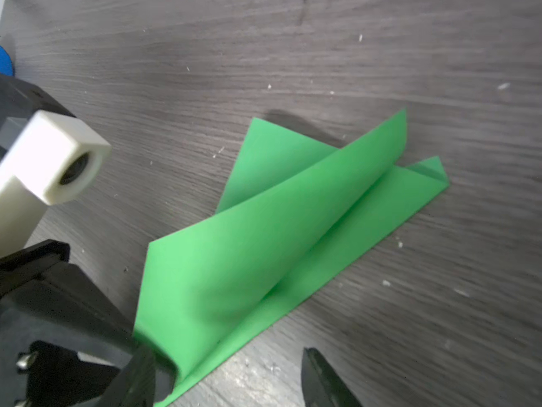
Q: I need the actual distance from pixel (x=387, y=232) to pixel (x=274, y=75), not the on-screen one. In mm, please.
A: 89mm
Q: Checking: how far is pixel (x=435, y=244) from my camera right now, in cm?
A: 10.7cm
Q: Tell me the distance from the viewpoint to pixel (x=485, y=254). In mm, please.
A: 101mm
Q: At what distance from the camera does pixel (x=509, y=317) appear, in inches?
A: 3.8in
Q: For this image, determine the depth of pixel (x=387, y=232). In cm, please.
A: 11.3cm
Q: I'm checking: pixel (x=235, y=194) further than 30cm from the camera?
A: nope
